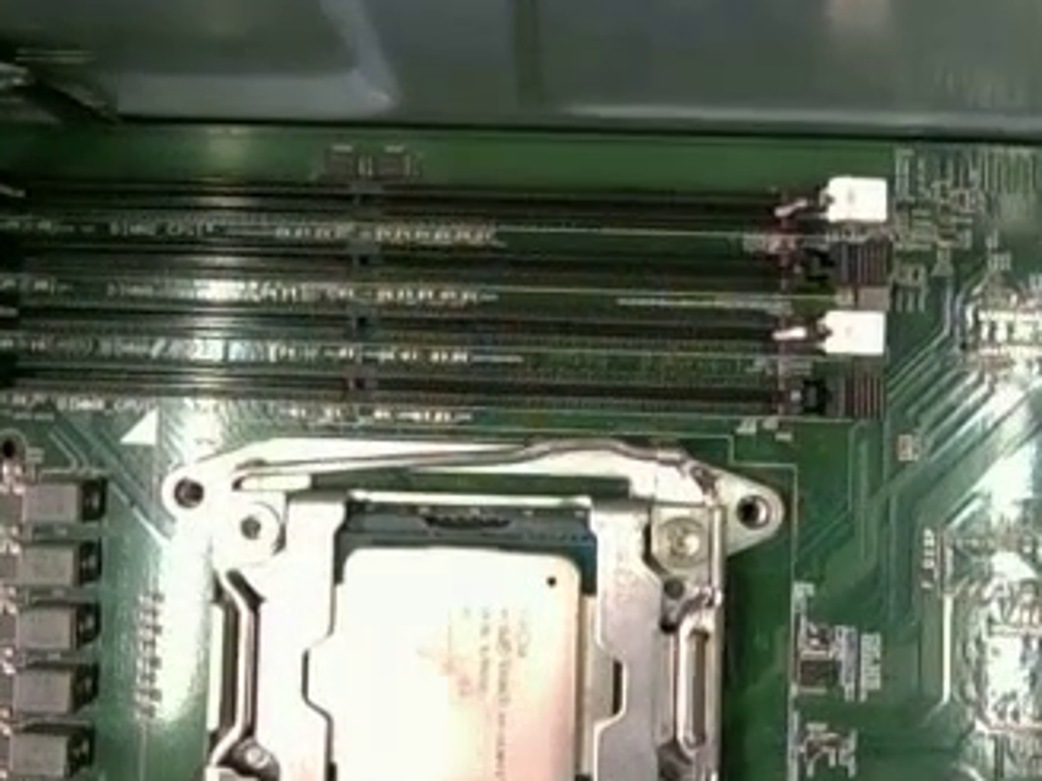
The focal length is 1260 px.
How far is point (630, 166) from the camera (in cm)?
21.1
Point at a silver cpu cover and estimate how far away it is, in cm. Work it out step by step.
Pixel: (424, 677)
Edges: (213, 667), (718, 676)
Apparent size = √((718 - 213)² + (676 - 667)²) = 505 px
Real size ≈ 8.2 cm
Distance = focal length × real size / apparent size = 1260 × 8.2 / 505 = 20.5 cm
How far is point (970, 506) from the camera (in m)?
0.207
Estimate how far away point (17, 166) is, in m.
0.218
